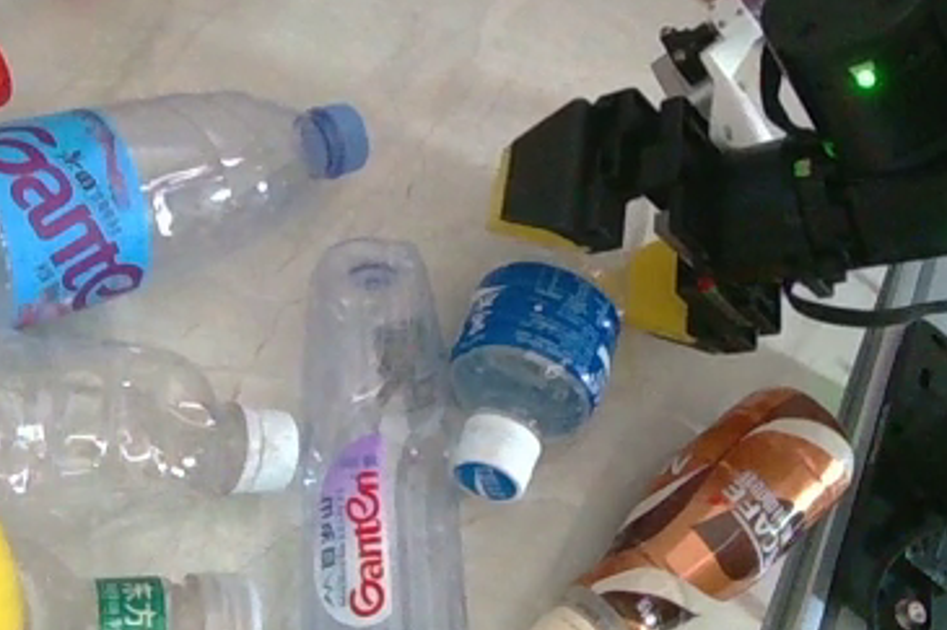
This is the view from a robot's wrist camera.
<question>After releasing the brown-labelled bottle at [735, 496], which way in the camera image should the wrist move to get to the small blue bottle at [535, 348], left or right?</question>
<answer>left</answer>
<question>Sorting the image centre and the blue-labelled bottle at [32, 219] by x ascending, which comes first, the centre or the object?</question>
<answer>the object</answer>
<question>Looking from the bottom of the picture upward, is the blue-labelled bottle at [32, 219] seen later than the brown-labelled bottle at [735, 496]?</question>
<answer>yes</answer>
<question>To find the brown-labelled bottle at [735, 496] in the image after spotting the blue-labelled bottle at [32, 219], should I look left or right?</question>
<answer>right</answer>
